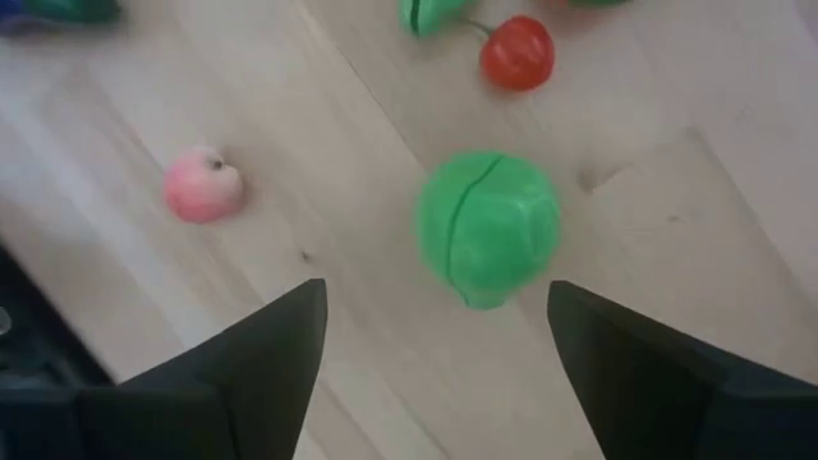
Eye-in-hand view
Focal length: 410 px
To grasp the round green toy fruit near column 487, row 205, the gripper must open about 4.8 centimeters.
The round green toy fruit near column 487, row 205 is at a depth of 12.9 centimeters.
